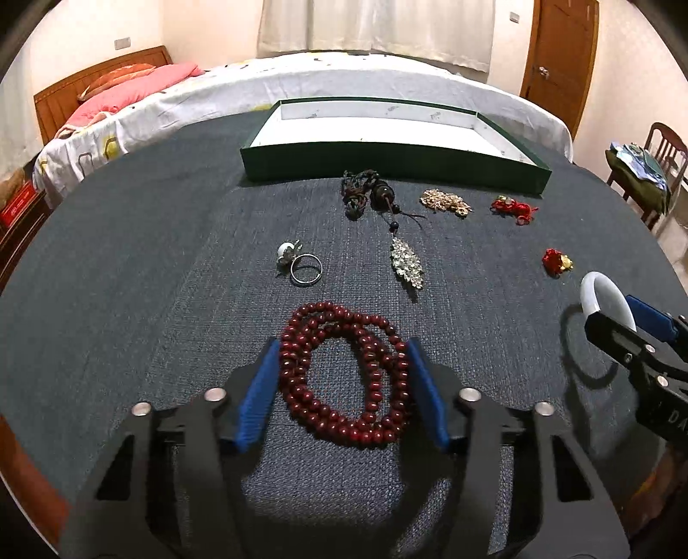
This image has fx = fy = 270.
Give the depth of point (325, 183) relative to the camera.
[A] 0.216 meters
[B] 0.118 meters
[A]
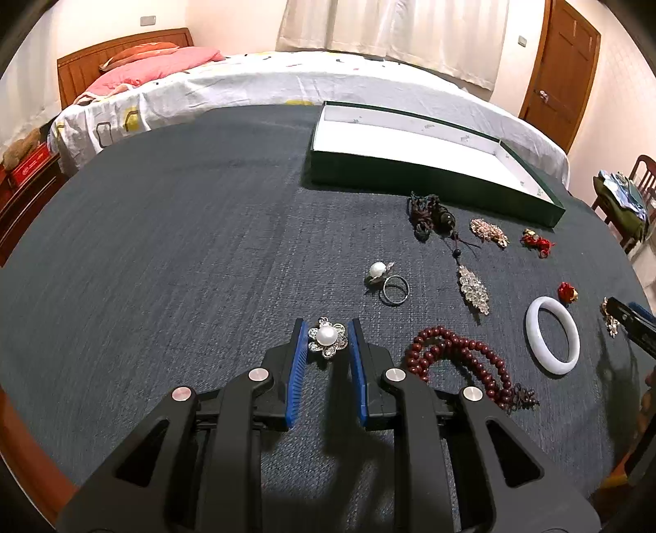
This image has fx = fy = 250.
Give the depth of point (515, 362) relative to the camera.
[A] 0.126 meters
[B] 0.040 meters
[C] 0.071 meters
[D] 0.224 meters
[A]
